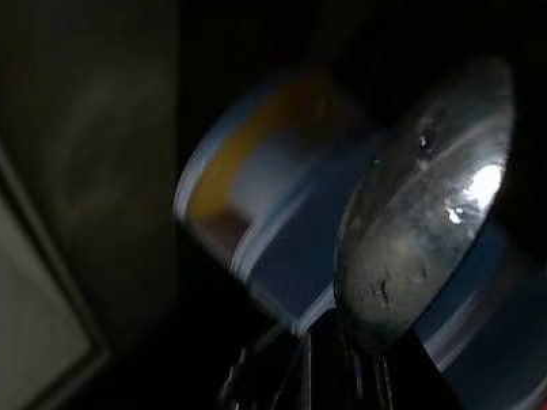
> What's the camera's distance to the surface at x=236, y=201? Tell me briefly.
The surface at x=236, y=201 has a depth from the camera of 0.567 meters.
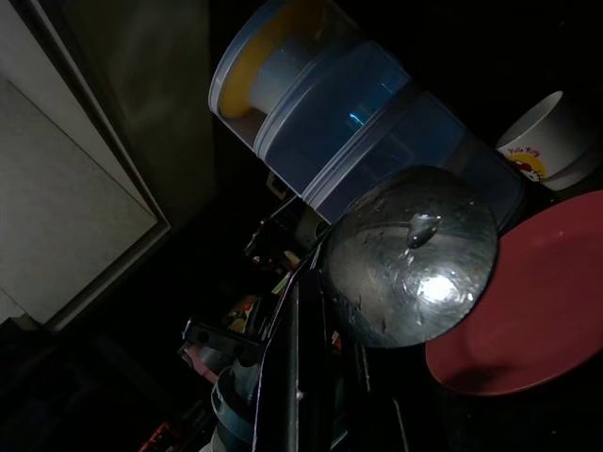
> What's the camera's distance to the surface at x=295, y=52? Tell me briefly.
The surface at x=295, y=52 has a depth from the camera of 0.502 meters.
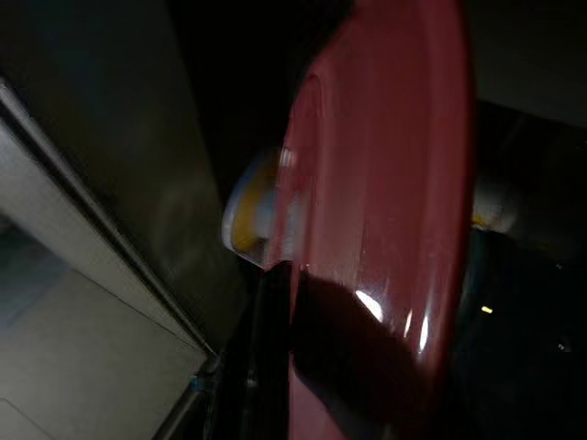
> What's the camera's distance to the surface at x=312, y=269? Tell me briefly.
The surface at x=312, y=269 has a depth from the camera of 0.106 meters.
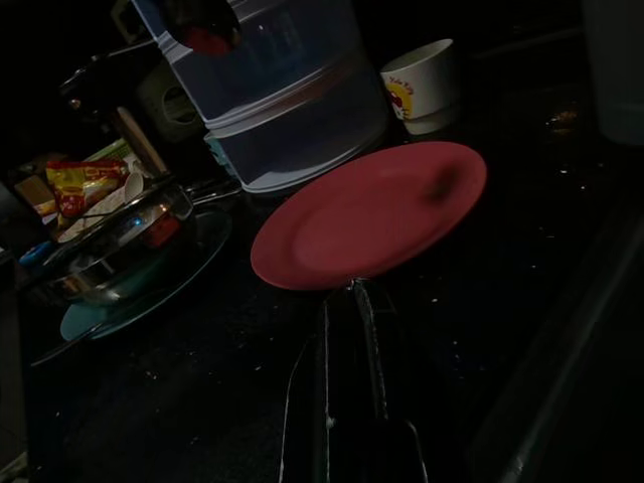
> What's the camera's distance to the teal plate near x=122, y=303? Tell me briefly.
The teal plate near x=122, y=303 has a depth from the camera of 0.425 meters.
